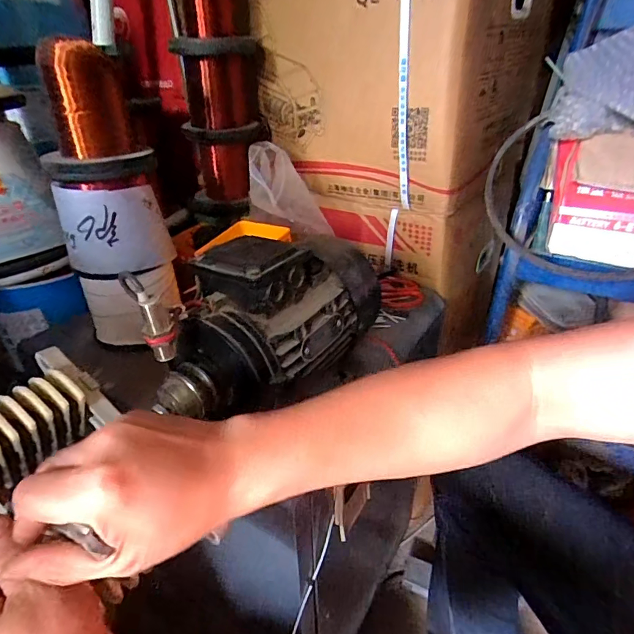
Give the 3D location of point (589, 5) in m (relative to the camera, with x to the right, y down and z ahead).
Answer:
(0.373, -0.425, 0.581)

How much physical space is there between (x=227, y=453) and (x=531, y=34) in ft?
2.138

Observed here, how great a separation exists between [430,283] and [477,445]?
1.383 feet

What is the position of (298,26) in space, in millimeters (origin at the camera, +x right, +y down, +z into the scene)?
(-23, -364, 531)

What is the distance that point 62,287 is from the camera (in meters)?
0.640

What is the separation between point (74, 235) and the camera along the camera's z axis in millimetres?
491

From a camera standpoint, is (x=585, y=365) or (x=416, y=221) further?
(x=416, y=221)

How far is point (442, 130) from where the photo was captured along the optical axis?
0.559 meters

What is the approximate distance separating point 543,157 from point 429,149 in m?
0.145

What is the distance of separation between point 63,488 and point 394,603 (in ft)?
3.286

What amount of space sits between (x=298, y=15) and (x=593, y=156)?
0.397m

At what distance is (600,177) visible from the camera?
1.694ft

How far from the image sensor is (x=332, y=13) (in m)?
0.498

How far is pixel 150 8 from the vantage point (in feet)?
2.352

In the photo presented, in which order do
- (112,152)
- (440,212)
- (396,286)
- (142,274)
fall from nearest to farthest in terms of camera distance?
(112,152) < (142,274) < (440,212) < (396,286)

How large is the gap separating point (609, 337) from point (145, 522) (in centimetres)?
30.1

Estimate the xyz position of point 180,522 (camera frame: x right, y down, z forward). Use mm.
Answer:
(-72, 108, 222)

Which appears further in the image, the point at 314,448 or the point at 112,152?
the point at 112,152

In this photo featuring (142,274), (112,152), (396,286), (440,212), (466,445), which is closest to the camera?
(466,445)

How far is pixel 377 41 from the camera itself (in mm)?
512

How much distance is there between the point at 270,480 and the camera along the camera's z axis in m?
0.252

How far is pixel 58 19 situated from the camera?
0.661 m
